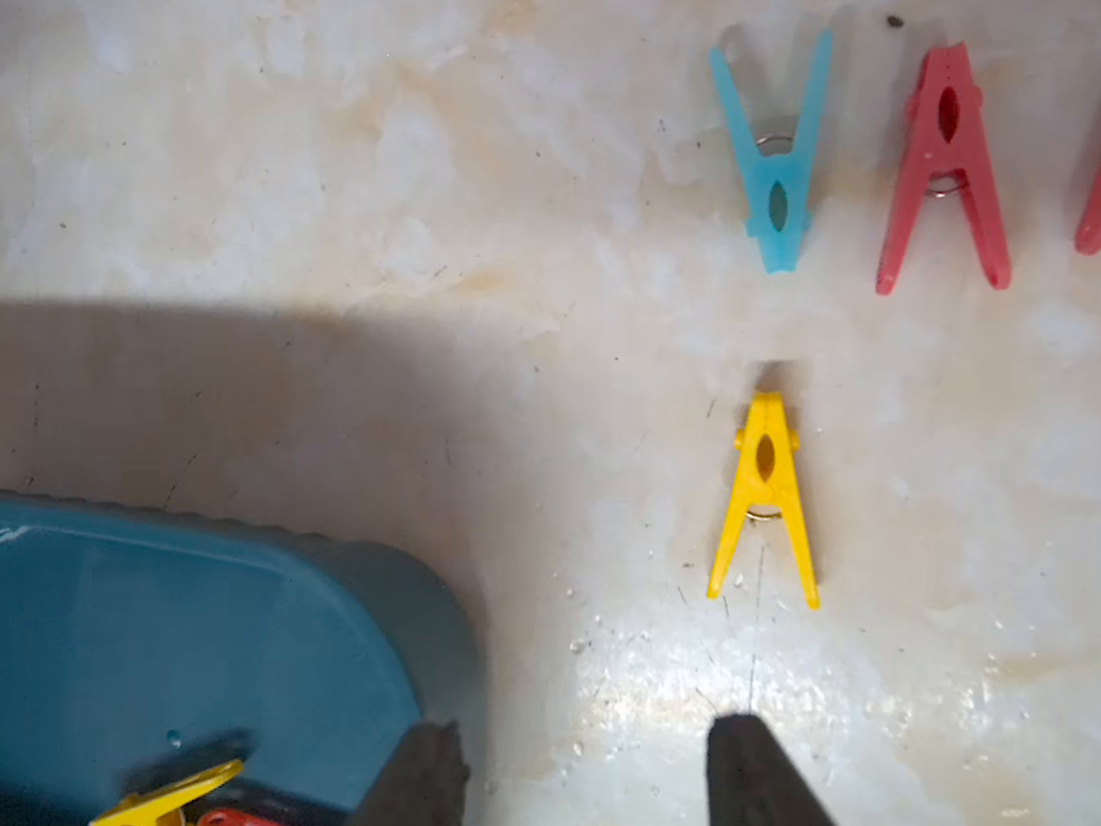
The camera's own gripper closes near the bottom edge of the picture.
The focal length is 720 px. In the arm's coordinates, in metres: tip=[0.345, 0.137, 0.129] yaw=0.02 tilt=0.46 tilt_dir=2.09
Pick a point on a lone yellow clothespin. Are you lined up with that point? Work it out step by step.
Lone yellow clothespin: at (765, 499)
Going straight down, the gripper lands at: (669, 529)
Gap right in the image ≈ 0.026 m
Gap up in the image ≈ 0.012 m
Image right, in the arm's axes = (cos(yaw), sin(yaw)) = (cos(0.02), sin(0.02)) = (1.000, 0.020)
Image up, in the arm's axes = (-sin(yaw), cos(yaw)) = (-0.020, 1.000)
Move = gap right * image right + gap up * image up = 0.026 * (1.000, 0.020) + 0.012 * (-0.020, 1.000) = (0.026, 0.013) m
Goal = tip + move = (0.345, 0.137) + (0.026, 0.013) = (0.371, 0.150) m
Distance to move = sqrt(0.026^2 + 0.013^2) = 0.029 m
Lined up (within 0.02 m)? 0.029 >= 0.02, so no
